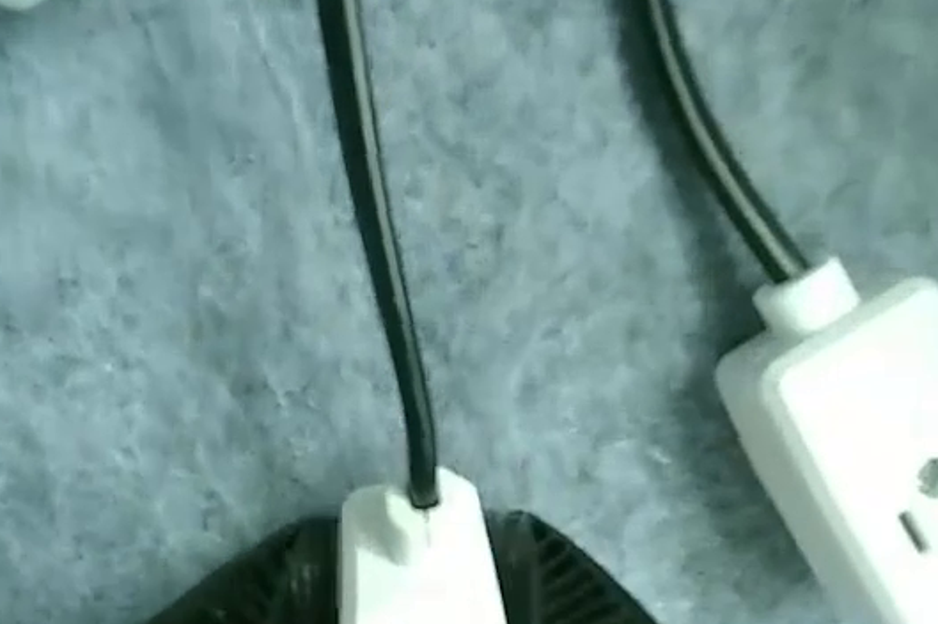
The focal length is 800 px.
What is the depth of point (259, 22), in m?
0.107
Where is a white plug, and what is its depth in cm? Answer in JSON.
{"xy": [828, 397], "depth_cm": 10.8}
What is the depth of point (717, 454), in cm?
13.1
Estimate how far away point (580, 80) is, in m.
0.113
